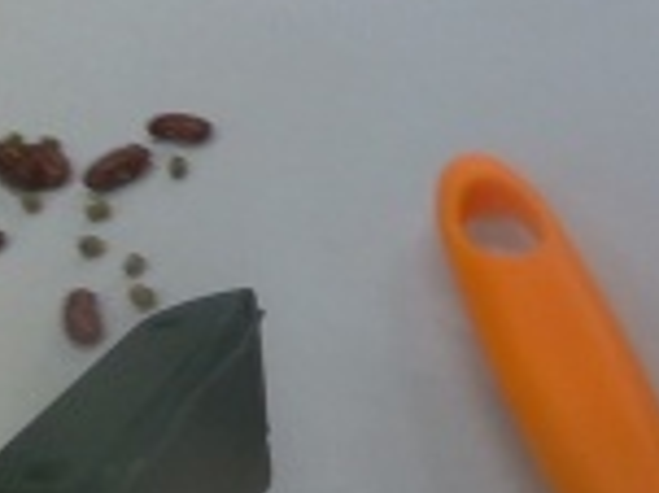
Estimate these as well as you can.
Q1. Is the point at 595,434 farther from the camera than point 85,364, or is it the other way around?
A1. Point 85,364.

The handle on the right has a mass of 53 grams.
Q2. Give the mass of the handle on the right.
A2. 53 grams

Q3. Give me the direct distance from point 85,364 to the point at 595,434. Use centimetres.
A3. Around 10.0 cm.

Q4. Is point 652,106 set back farther from the camera than point 202,67?
A4. No.

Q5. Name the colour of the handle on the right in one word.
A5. Orange

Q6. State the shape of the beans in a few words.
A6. Elongated ovals

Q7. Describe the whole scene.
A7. Several reddish-brown beans and small greenish pellets are scattered on a pale surface at the left. An orange handle with a hole near its end extends in from the right. A dark, angular object, possibly part of the gripper, covers the lower left corner.

